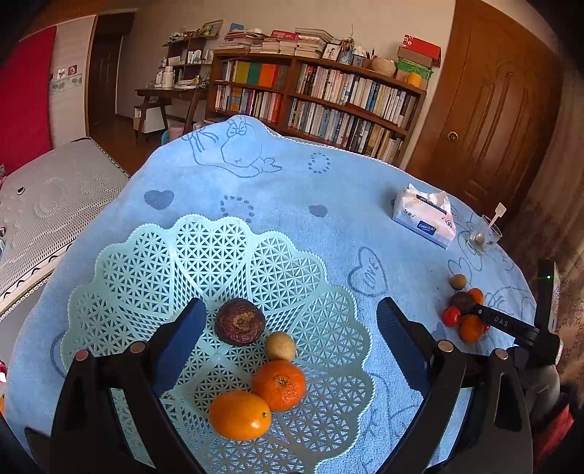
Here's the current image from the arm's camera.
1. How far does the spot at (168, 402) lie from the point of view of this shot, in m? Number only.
0.112
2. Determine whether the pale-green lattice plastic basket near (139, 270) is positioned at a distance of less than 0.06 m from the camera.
No.
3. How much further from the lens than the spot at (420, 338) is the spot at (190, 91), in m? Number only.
1.376
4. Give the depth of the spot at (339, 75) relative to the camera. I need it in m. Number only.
1.077
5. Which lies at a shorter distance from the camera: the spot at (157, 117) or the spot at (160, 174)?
spot at (160, 174)
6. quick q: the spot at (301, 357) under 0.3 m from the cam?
Yes.
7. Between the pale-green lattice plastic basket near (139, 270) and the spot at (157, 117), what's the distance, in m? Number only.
3.076
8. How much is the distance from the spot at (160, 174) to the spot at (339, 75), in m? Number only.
1.326
